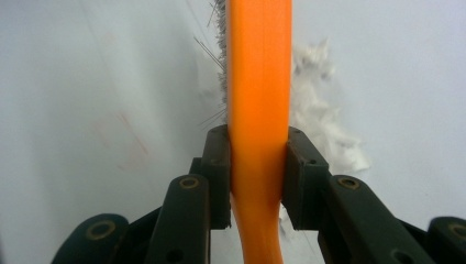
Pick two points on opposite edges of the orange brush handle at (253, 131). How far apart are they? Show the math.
Actual size ≈ 2.2 cm
Endpoints: (229, 131), (287, 131)
Apparent size = 287 − 229 = 58 px
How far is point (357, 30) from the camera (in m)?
0.243
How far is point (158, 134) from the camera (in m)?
0.197
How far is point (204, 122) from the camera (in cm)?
20.3
